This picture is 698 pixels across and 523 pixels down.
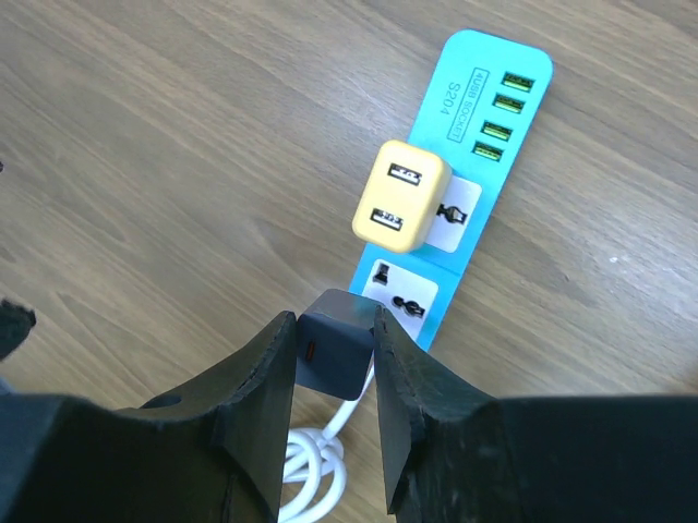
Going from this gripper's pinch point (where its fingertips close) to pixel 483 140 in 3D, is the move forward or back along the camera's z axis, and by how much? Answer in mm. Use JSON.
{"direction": "forward", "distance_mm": 42}

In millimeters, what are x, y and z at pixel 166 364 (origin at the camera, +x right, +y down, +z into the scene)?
(-130, 70, 301)

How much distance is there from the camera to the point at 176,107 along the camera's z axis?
0.27 meters

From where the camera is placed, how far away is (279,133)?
0.25m

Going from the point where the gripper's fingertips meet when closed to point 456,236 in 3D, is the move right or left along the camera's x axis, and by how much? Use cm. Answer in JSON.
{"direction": "right", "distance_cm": 5.4}

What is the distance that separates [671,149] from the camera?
195mm

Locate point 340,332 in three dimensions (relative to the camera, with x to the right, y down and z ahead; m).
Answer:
(-0.003, 0.019, 0.121)

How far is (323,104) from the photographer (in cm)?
24.4

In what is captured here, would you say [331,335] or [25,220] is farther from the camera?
[25,220]

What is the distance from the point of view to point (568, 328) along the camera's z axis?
21.7cm

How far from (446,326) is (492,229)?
0.06 m

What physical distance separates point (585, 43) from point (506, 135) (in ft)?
0.21

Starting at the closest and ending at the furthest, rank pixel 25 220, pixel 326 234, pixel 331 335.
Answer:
pixel 331 335 → pixel 326 234 → pixel 25 220

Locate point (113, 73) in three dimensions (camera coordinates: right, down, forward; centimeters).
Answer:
(-15.9, -12.9, 28.6)

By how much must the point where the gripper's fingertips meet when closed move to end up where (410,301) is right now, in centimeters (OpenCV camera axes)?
(3.5, -0.1, 6.3)

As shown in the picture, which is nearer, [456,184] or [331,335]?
[331,335]

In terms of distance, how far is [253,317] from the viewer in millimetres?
274

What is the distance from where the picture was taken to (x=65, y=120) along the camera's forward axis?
0.996ft

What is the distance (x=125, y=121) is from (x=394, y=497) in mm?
321

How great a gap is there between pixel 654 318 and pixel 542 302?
5.1cm

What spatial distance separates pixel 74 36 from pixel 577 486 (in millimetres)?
375

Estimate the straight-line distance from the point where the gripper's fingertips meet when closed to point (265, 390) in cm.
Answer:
6.7

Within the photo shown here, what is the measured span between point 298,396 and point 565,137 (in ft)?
0.63

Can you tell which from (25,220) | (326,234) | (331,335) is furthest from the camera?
(25,220)

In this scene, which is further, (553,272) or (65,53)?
(65,53)

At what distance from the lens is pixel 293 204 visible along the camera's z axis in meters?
0.26

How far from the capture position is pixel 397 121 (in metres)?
0.23
